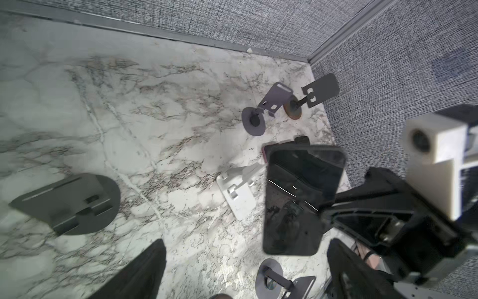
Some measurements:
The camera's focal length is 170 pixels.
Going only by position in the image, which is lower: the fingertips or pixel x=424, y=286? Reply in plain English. In the image, pixel x=424, y=286 appears lower than the fingertips.
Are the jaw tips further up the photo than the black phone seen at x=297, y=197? No.
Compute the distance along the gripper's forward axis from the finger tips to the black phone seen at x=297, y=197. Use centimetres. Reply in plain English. Depth-wise, along the approach, the black phone seen at x=297, y=197 lies in front of the fingers by 7.0 cm.
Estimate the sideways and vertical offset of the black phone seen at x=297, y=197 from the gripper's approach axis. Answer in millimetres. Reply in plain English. The alignment correction needed for the black phone seen at x=297, y=197 in the tool frame is 53 mm to the right and 24 mm down.
